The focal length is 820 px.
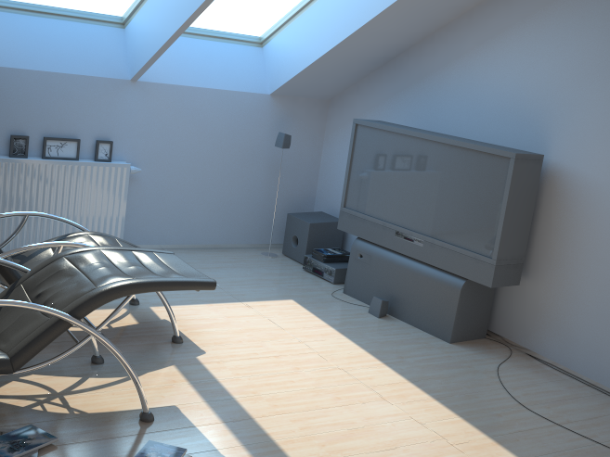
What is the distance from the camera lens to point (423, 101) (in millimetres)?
6948

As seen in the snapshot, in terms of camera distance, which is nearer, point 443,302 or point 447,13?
point 443,302

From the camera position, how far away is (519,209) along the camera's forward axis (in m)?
5.74

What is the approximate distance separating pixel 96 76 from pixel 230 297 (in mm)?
2187

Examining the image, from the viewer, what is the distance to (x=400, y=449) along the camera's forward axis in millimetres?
4248

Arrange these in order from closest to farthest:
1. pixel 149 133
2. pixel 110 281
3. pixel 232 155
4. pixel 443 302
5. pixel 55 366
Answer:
pixel 110 281
pixel 55 366
pixel 443 302
pixel 149 133
pixel 232 155

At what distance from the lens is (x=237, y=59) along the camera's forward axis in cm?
764

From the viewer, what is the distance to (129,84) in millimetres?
6969

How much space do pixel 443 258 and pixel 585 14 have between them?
196 cm

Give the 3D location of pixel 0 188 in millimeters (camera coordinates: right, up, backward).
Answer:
(-2420, 317, -6486)

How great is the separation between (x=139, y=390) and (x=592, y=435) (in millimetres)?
2578

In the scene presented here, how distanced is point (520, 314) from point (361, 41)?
2563 millimetres

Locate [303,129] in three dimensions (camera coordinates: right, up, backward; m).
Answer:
(-0.02, 0.97, -8.03)

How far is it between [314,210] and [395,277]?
2052 mm

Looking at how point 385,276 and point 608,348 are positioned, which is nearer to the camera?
point 608,348

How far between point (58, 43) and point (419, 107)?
3055 millimetres

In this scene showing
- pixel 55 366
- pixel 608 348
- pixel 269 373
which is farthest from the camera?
pixel 608 348

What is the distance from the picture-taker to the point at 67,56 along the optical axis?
671cm

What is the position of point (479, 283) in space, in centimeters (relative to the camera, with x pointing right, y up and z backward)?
(123, -38, -584)

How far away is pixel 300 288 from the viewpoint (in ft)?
22.6

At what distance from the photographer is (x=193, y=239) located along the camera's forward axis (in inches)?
302

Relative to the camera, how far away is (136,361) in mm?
4867

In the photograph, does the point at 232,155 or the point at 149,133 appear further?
the point at 232,155
